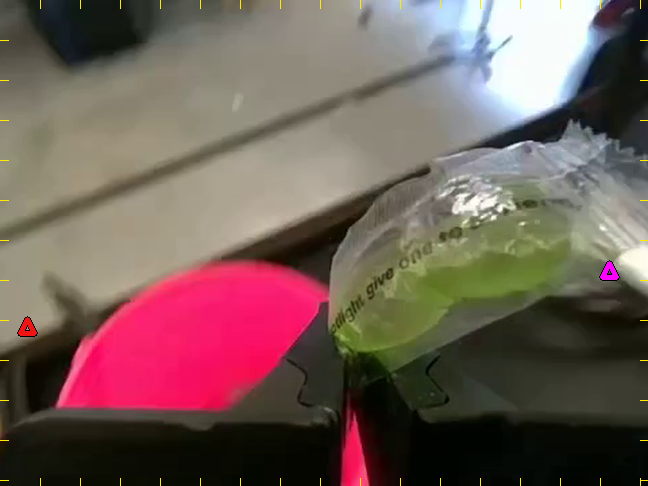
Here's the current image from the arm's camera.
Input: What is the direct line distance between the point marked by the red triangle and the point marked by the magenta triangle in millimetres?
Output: Estimated: 1469 mm.
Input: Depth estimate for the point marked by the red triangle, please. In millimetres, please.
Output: I'd estimate 1259 mm.
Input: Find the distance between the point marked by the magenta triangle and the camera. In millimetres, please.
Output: Roughly 329 mm.
